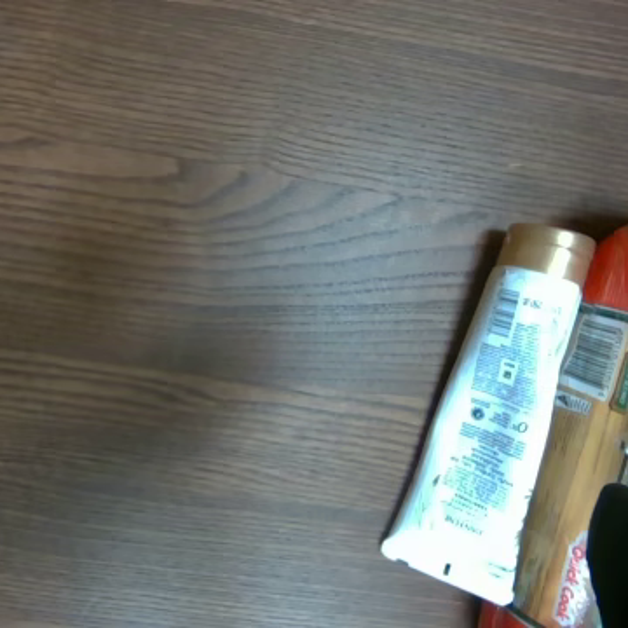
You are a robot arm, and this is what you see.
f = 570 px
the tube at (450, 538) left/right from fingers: right by 9.9 cm
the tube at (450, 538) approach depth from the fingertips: 16.8 cm
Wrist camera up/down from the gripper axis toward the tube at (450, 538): down
